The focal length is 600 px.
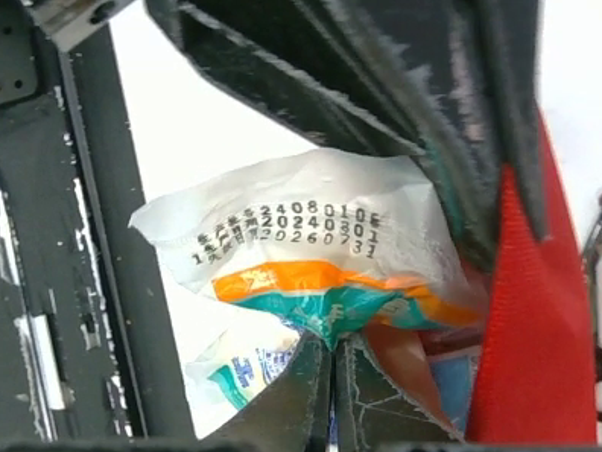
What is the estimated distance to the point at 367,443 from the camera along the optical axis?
0.243ft

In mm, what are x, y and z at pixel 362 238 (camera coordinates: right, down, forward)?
(13, 3, 121)

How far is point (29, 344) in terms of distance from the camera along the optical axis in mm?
440

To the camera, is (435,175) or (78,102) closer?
(435,175)

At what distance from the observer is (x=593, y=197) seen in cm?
36.3

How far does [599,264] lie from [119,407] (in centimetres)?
34.1

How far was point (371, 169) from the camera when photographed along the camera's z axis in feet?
0.398

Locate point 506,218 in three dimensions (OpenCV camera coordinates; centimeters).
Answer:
(3.7, -0.1, 10.4)

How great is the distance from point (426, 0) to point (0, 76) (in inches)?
17.56

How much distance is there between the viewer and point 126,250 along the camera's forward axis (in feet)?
1.428

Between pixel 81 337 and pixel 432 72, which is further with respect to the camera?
pixel 81 337

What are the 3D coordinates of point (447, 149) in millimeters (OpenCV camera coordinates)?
(23, -12, 92)

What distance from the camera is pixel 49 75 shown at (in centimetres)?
44.9

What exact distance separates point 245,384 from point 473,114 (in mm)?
103

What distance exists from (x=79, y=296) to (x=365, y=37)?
405mm

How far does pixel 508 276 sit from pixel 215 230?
61 millimetres

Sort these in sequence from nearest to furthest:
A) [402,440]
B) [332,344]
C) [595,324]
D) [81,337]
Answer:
[402,440], [332,344], [595,324], [81,337]

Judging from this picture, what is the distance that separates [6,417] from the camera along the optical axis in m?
0.442

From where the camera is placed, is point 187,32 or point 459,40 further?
point 187,32

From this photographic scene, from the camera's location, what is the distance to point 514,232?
10.5 cm

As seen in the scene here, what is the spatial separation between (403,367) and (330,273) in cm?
3.3

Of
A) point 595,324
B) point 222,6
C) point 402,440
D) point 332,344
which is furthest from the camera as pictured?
point 595,324

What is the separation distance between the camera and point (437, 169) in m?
0.103
